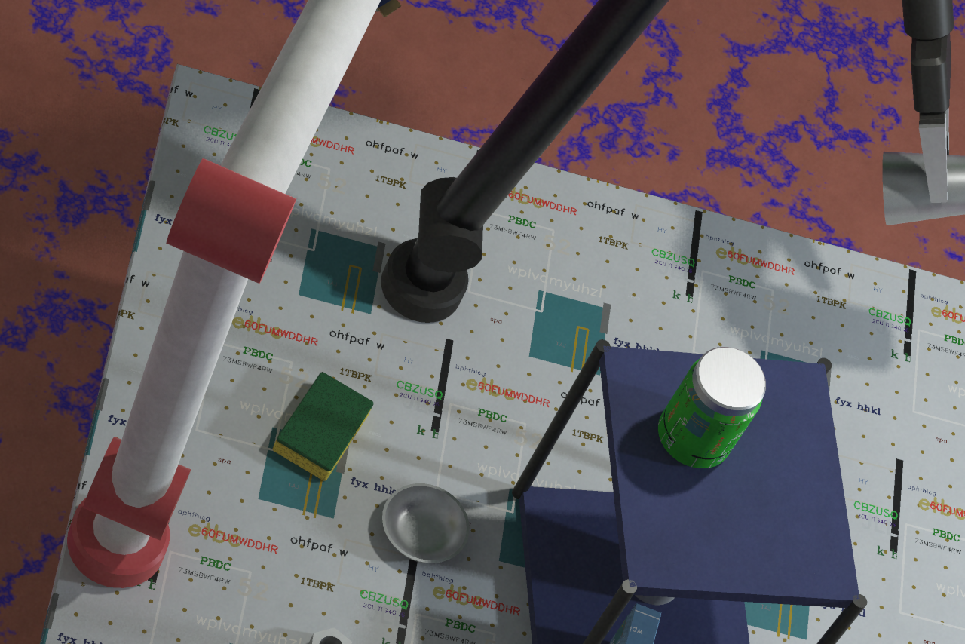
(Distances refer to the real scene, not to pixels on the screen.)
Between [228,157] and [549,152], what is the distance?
186.6 cm

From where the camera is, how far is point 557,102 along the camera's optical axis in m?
3.167

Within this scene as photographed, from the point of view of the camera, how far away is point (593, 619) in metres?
3.310

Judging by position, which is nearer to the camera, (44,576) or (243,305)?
(243,305)

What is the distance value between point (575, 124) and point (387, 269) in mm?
1097

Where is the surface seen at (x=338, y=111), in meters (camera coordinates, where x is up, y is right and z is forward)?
(0.226, -0.154, 3.579)

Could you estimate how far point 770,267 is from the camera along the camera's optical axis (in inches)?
142.76

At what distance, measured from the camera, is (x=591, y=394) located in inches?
136.74

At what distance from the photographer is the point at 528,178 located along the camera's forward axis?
360.1 centimetres

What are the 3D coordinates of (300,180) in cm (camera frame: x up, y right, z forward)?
(14.9, -19.2, 351.7)

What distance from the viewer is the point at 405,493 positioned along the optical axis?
3329mm

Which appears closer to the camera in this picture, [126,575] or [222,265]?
[222,265]

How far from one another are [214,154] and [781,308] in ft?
2.080

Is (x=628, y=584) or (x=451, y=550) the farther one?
(x=451, y=550)

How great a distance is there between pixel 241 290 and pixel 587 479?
825 mm

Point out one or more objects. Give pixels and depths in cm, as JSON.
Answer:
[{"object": "jar", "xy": [712, 407], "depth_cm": 302.0}]

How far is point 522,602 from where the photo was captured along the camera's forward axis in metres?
3.317

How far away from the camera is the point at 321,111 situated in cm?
272.9
